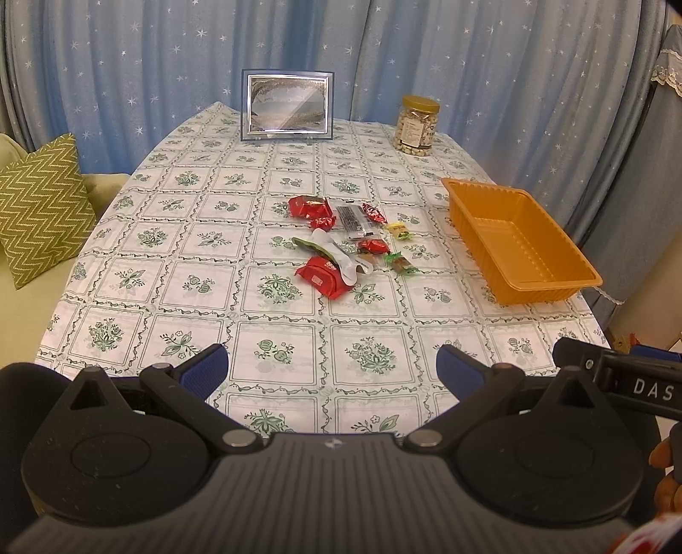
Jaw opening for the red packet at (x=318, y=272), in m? It measures about 0.036 metres.
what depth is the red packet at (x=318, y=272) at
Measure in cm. Approximately 38.3 centimetres.
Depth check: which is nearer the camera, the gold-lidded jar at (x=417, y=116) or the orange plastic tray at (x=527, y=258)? The orange plastic tray is the nearer one.
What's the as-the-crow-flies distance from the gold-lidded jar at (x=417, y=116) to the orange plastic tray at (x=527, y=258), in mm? Estimated: 427 millimetres.
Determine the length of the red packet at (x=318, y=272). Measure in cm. 5.9 centimetres.
